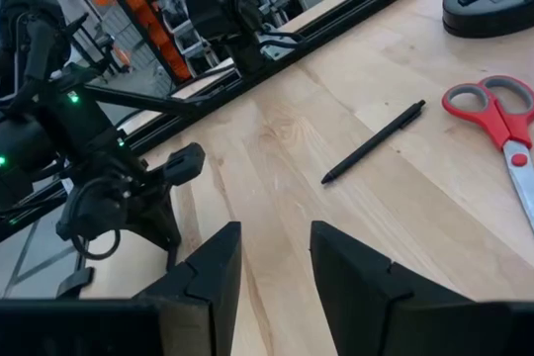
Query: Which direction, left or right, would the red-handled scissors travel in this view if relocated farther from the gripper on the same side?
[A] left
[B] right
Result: [B]
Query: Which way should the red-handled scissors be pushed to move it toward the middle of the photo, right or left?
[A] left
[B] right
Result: [A]
